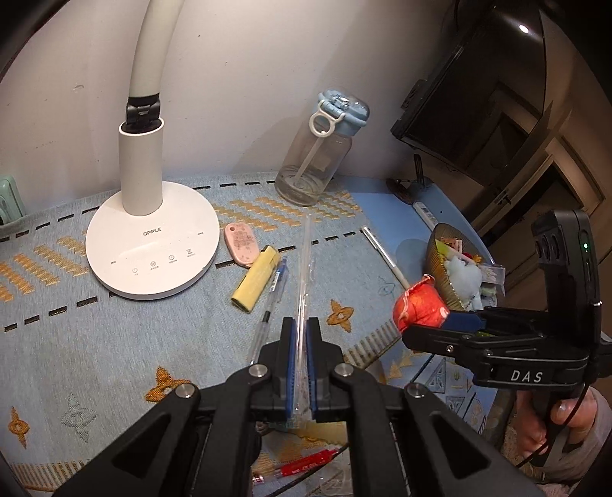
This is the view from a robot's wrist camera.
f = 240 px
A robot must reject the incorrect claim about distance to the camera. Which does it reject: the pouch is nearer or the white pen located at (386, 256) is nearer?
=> The white pen is nearer
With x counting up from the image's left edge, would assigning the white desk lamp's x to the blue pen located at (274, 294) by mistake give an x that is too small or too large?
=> Too small
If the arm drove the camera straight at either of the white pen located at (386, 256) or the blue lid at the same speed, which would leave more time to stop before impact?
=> The white pen
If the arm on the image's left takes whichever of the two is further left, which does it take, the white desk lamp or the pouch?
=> The white desk lamp
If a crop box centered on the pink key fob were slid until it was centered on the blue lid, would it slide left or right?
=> Right
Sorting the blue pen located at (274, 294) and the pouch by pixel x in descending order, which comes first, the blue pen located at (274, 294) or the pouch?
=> The pouch
